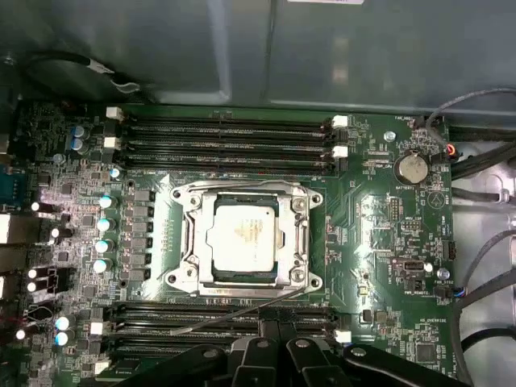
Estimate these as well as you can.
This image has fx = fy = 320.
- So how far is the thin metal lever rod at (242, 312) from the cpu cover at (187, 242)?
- 5.8cm
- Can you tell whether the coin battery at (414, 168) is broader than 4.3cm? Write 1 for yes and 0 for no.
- 0
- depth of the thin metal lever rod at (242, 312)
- 20.6cm
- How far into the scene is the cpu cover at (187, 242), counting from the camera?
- 20.9cm
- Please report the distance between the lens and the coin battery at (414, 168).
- 21.7cm
